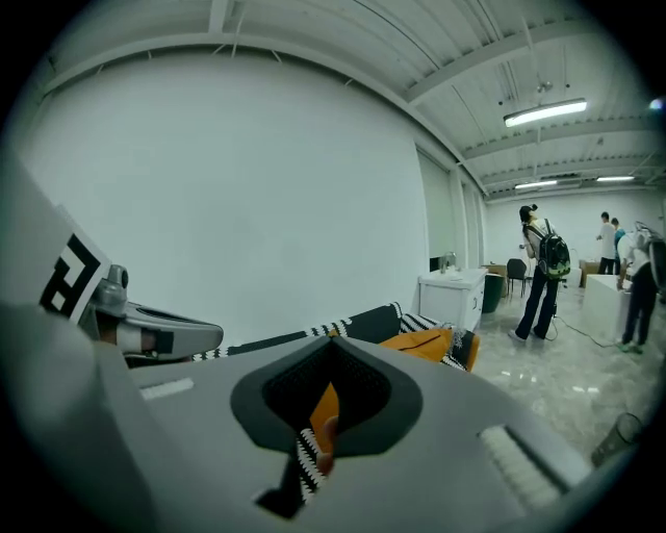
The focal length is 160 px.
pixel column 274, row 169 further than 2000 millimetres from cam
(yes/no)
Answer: No
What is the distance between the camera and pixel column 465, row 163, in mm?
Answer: 2050
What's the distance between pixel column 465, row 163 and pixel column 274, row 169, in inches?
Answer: 127.8
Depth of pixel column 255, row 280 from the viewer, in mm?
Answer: 736
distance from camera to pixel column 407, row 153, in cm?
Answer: 134.6
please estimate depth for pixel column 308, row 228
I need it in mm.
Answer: 867
